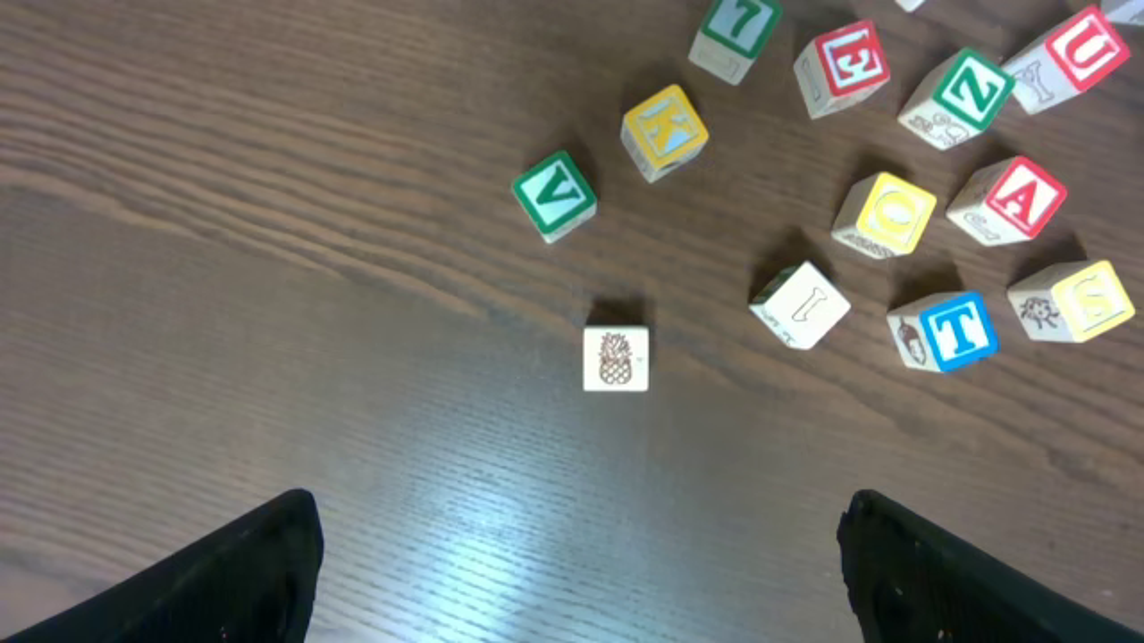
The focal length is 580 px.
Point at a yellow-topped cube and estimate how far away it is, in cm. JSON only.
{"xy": [665, 136], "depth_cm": 26.9}
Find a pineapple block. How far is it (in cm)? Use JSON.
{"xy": [617, 345], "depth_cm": 27.1}
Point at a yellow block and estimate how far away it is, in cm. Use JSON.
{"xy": [900, 204], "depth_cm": 26.8}
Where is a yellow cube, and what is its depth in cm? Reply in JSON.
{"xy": [1069, 302], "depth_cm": 26.7}
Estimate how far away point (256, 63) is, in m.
0.30
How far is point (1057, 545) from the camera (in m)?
0.30
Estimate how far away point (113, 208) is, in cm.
30.5
